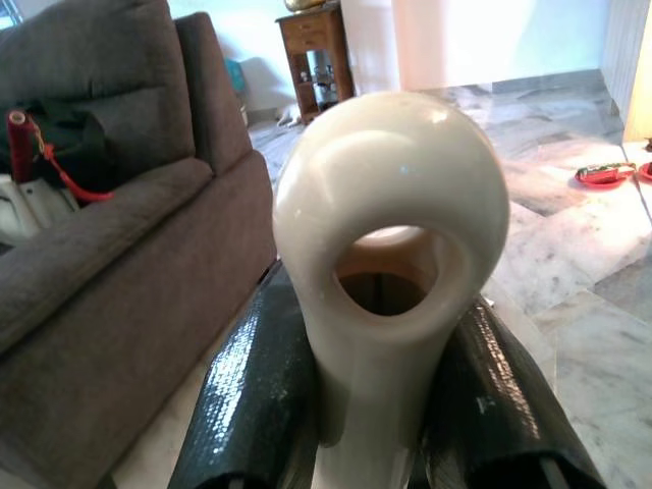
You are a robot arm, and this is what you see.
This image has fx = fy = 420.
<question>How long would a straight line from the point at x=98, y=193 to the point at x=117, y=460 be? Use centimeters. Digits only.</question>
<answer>58</answer>
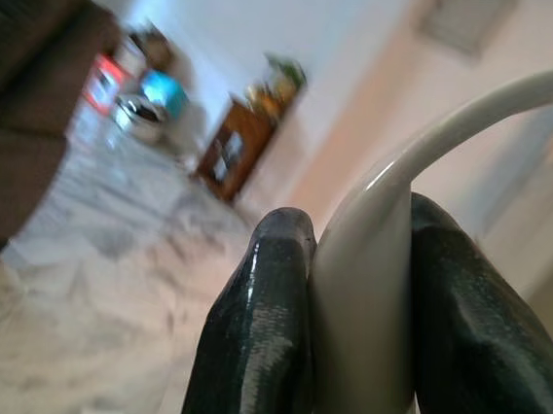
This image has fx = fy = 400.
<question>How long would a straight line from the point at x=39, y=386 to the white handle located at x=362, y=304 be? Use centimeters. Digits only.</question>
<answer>111</answer>
